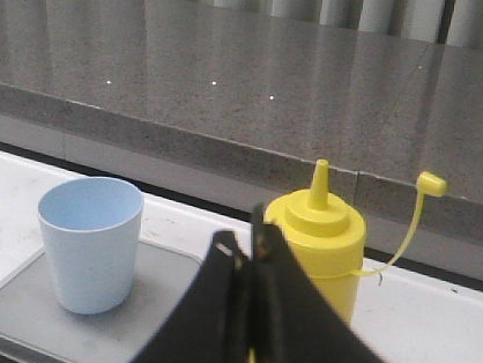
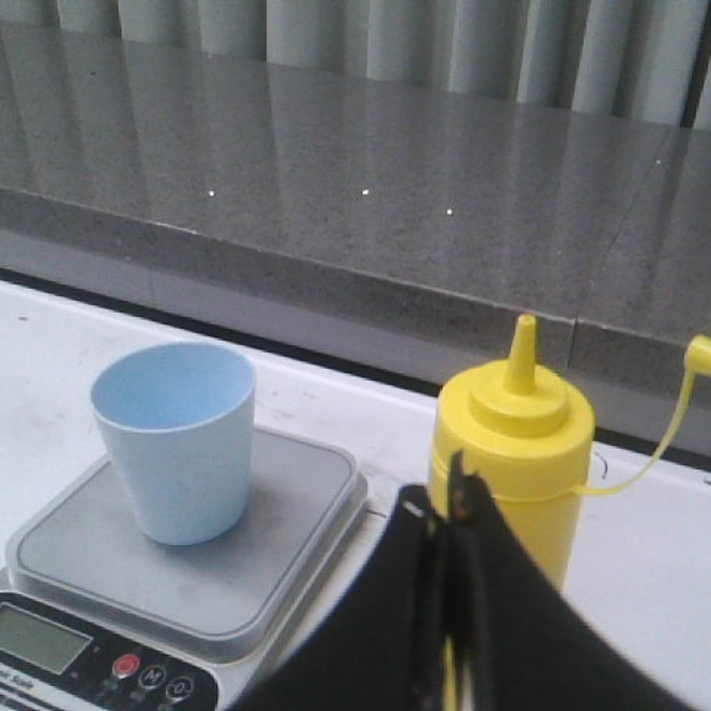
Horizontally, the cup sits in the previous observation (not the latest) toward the left.
